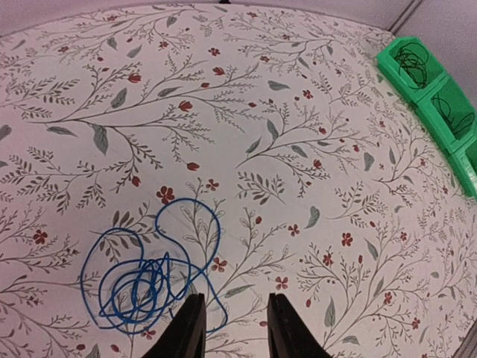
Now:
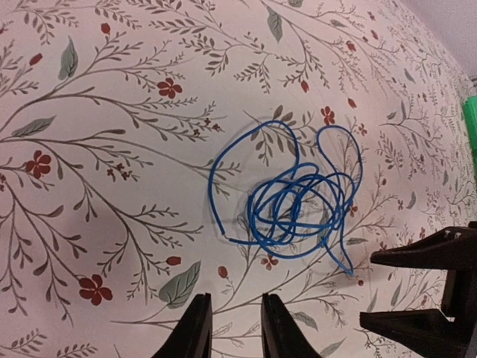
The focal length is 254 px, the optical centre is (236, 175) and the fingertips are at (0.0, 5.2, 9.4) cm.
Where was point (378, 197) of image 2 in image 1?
[254, 239]
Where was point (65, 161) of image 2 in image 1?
[5, 303]
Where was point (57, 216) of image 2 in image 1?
[12, 336]
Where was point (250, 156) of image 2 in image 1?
[104, 263]
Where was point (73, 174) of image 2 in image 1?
[11, 310]
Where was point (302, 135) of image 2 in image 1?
[142, 226]
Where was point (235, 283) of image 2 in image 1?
[127, 353]
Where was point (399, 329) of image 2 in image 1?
out of view
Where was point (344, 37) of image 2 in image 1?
[176, 101]
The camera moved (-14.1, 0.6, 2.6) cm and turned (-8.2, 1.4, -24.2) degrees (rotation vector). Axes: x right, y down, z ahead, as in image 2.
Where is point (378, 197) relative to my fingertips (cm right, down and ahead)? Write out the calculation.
In image 1: (254, 239)
Lens distortion: too large to triangulate
Depth by eye ≈ 21.3 cm
Right of the camera ≈ 13.4 cm
Down from the camera ≈ 2.1 cm
Offset = (right, down, depth) - fingertips = (13.4, 2.1, 21.3) - (0.0, 5.2, 9.4) = (13.4, -3.1, 11.9) cm
Between the fingers? no
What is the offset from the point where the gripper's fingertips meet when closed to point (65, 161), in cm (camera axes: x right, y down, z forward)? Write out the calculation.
In image 1: (5, 303)
Lens distortion: too large to triangulate
Depth by eye ≈ 11.8 cm
Right of the camera ≈ -9.4 cm
Down from the camera ≈ -0.8 cm
Offset = (right, down, depth) - fingertips = (-9.4, -0.8, 11.8) - (0.0, 5.2, 9.4) = (-9.4, -6.0, 2.4) cm
Between the fingers? no
